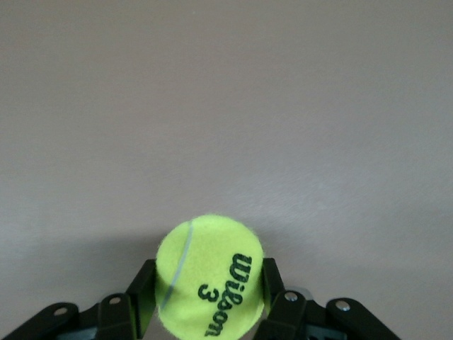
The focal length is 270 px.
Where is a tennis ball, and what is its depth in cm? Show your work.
Location: (209, 258)
Edge pixels: (157, 277), (260, 277)
Size in the image = 260 - 157 = 103 px
Physical size ≈ 5.3 cm
Depth = focal length · physical size / size in the image = 270 · 5.3 / 103 = 13.9 cm
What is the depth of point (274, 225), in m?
0.19
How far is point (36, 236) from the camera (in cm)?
19.6
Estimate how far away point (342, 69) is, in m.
0.22
